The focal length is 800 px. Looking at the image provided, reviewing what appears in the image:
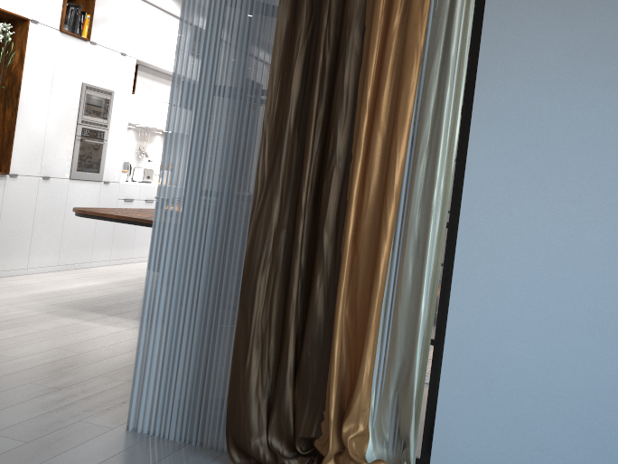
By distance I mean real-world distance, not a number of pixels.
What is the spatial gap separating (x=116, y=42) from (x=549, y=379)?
685 cm

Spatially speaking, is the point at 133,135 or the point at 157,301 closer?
the point at 157,301

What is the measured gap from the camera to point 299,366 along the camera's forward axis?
341cm

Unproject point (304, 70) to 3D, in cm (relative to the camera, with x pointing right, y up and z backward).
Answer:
(-2, 69, -339)

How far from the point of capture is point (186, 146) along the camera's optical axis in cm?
367

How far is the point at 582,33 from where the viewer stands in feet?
10.4

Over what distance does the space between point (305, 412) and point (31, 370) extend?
1907mm

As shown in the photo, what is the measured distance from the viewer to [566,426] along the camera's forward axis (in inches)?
127

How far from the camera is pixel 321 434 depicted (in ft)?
11.0

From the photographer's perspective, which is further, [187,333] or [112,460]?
[187,333]

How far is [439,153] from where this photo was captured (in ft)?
10.5

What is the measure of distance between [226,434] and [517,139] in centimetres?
170

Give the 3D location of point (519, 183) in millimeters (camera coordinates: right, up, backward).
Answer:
(864, 199, -3246)

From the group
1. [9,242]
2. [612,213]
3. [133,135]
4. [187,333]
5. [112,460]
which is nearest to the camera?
[612,213]

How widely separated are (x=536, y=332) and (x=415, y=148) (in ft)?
2.92

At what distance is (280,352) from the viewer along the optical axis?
3409mm

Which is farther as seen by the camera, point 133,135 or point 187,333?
point 133,135

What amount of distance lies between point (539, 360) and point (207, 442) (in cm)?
149

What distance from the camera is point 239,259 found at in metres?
3.56

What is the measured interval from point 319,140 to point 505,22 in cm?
92

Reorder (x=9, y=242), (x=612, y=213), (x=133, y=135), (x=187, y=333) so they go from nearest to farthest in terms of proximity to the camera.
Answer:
(x=612, y=213) → (x=187, y=333) → (x=9, y=242) → (x=133, y=135)

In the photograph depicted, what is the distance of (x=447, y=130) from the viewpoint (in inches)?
129

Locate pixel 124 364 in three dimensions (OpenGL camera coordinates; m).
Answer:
(-1.10, -0.79, -4.90)
